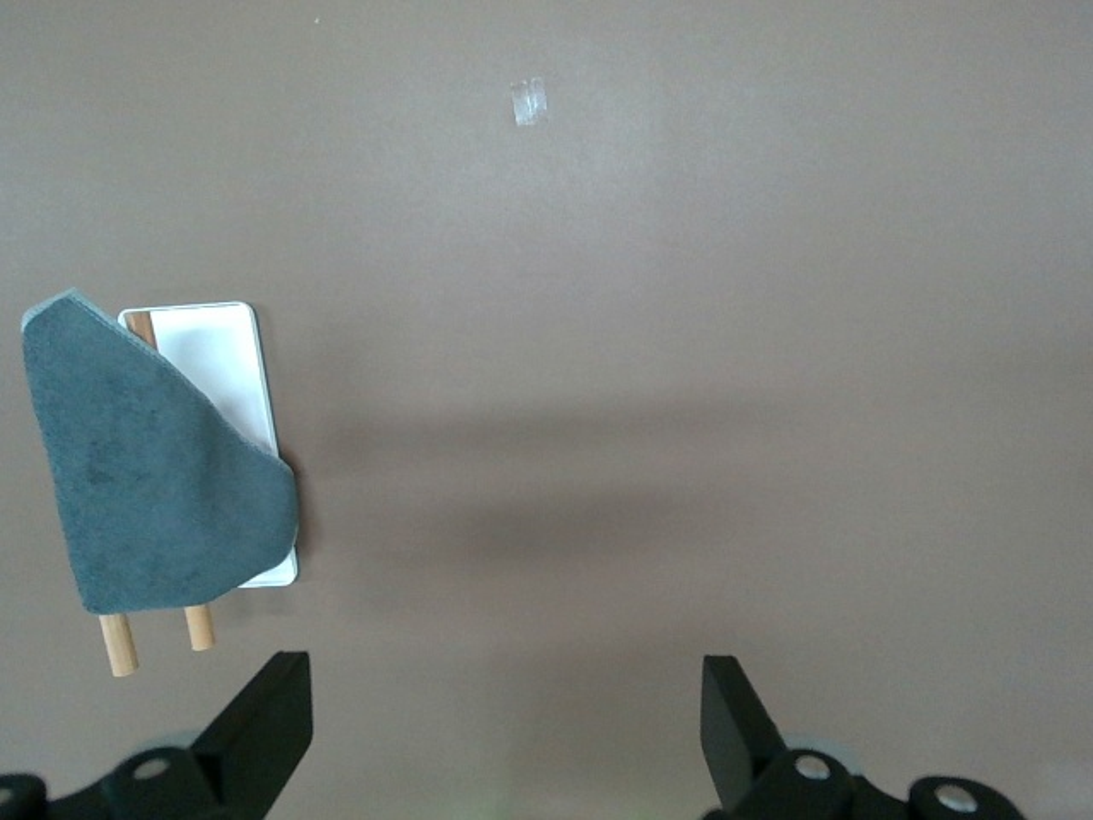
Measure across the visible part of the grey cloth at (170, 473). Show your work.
Real size ≈ 18.2 cm
Edge pixels: (139, 341), (201, 602)
Size in the image = √((201 - 139)² + (602 - 341)²) = 268 px
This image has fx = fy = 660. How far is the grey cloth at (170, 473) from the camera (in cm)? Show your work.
Depth = focal length · real size / size in the image = 660 · 18.2 / 268 = 44.8 cm
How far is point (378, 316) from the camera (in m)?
0.517
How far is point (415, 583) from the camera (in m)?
0.567
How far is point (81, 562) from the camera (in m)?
0.403
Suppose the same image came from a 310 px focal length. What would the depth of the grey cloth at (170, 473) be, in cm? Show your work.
Depth = focal length · real size / size in the image = 310 · 18.2 / 268 = 21.1 cm
